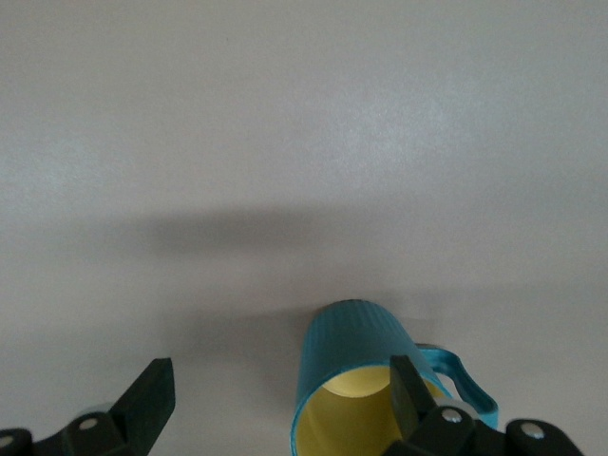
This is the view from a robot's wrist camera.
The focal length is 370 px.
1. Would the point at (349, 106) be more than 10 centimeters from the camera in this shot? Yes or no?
Yes
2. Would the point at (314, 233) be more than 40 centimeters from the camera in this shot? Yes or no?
No
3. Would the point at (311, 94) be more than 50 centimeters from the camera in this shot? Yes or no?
No
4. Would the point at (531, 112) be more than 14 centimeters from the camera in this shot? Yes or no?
Yes
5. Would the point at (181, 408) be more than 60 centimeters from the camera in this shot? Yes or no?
No
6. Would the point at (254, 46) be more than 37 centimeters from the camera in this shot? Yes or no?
No
